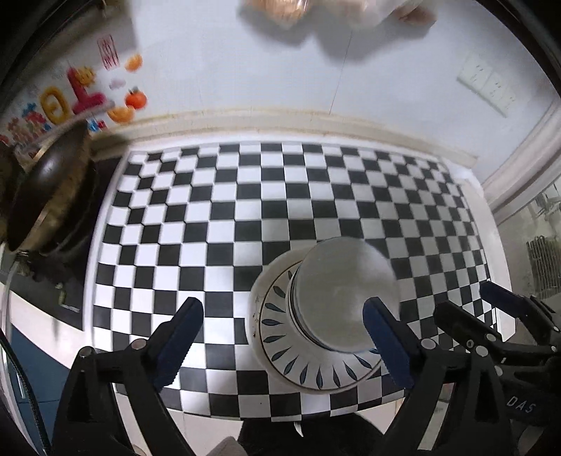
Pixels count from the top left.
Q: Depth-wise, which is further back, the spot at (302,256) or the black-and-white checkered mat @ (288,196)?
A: the black-and-white checkered mat @ (288,196)
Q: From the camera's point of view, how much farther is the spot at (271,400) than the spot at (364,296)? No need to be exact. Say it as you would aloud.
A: five centimetres
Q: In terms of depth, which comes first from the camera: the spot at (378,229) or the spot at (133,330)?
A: the spot at (133,330)
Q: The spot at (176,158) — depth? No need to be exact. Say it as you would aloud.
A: thirty-six centimetres
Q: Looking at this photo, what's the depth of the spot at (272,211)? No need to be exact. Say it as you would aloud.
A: thirty-three centimetres
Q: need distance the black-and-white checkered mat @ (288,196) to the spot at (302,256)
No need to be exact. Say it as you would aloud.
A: twelve centimetres
